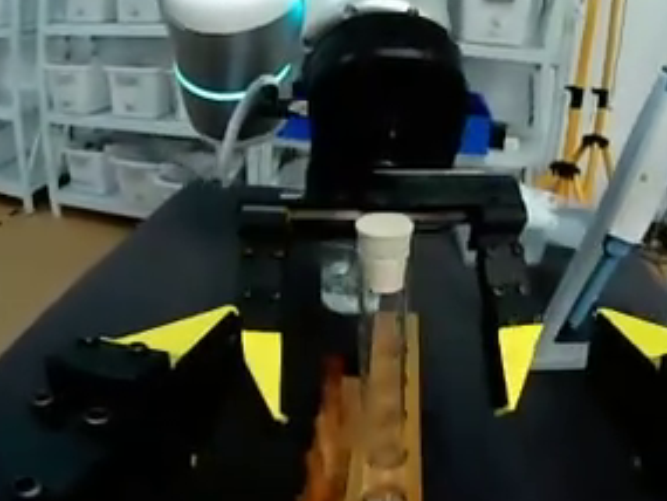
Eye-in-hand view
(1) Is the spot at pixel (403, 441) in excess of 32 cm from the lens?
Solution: nope
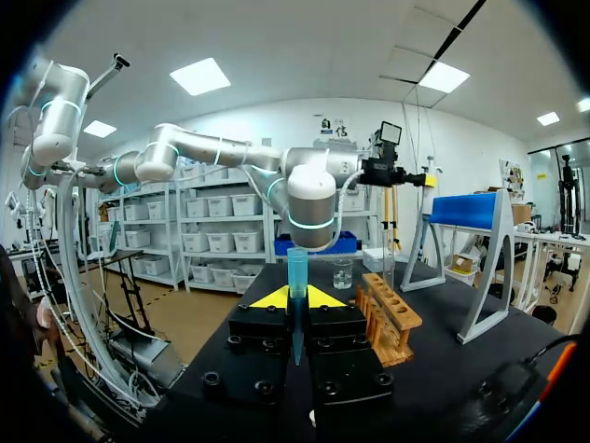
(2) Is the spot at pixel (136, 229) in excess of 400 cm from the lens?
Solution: nope
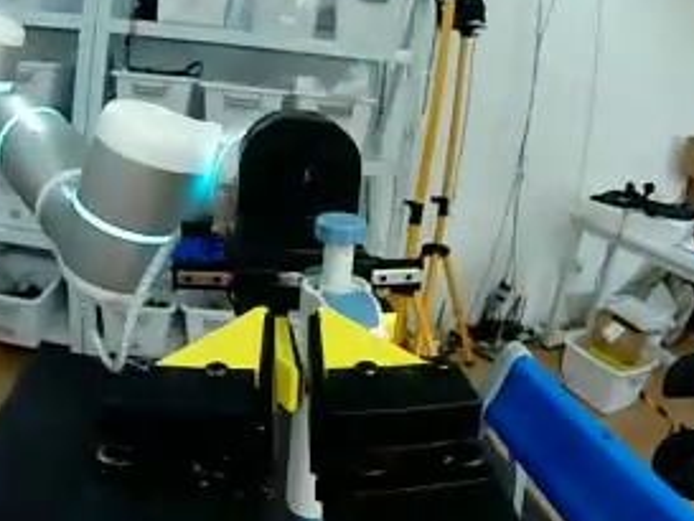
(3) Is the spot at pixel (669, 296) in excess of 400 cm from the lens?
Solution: nope
